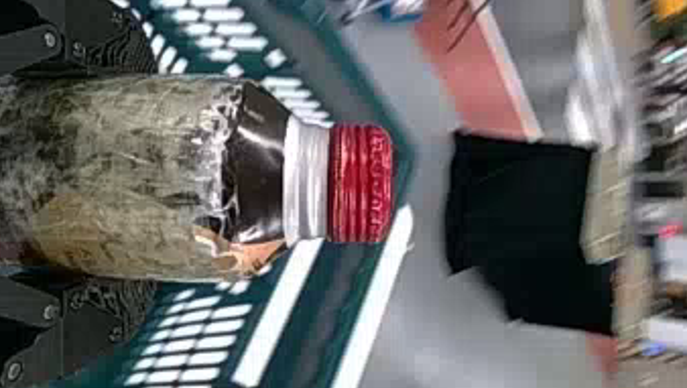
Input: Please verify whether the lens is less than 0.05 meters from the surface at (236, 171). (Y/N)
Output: N
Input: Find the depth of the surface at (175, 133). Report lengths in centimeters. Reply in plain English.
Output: From where the picture was taken, the surface at (175, 133) is about 12.2 centimeters away.
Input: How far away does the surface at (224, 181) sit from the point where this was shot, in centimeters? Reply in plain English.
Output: The distance from the camera to the surface at (224, 181) is 12.0 centimeters.
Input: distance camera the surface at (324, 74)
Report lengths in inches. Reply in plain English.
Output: The camera is separated from the surface at (324, 74) by 12.7 inches.
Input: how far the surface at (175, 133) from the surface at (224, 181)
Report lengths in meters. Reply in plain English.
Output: The surface at (224, 181) lies at a distance from the surface at (175, 133) of about 0.020 meters.
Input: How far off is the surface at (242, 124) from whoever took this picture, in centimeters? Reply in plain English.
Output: The distance from the camera to the surface at (242, 124) is 12.4 centimeters.
